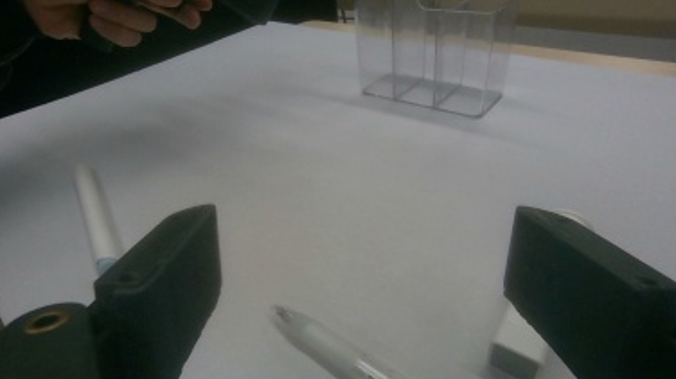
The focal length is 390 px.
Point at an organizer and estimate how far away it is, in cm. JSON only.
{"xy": [434, 27], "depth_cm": 31.1}
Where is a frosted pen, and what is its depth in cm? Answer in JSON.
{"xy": [97, 218], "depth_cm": 27.9}
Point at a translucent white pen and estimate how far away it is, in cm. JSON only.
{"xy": [367, 376], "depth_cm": 17.1}
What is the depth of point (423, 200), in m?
0.261
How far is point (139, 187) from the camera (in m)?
0.311
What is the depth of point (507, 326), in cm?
16.1
